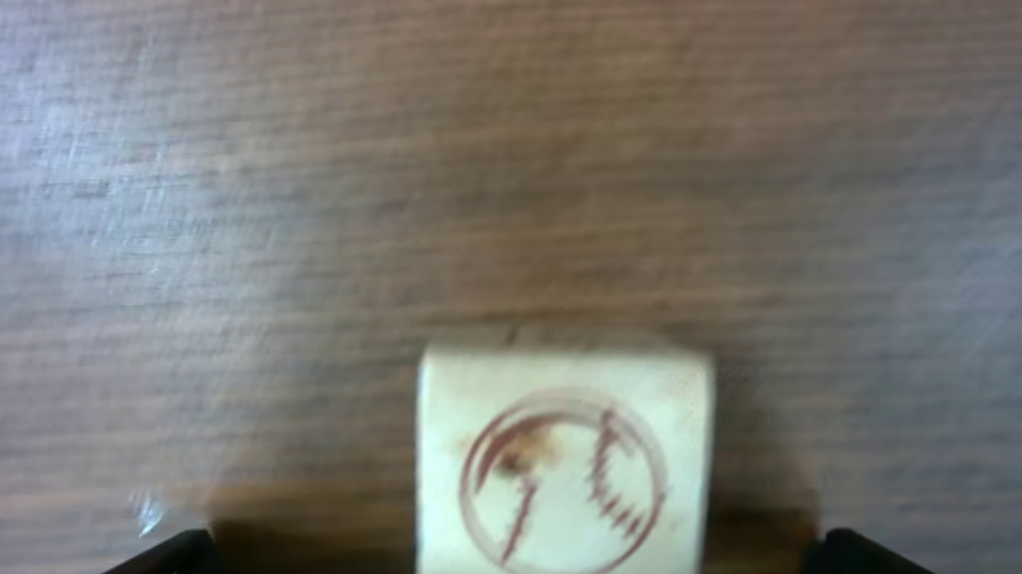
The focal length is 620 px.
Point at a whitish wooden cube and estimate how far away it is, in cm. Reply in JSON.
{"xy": [565, 412], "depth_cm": 6.6}
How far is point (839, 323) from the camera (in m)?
0.094
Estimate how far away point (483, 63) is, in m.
0.088
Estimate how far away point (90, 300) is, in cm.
9.3
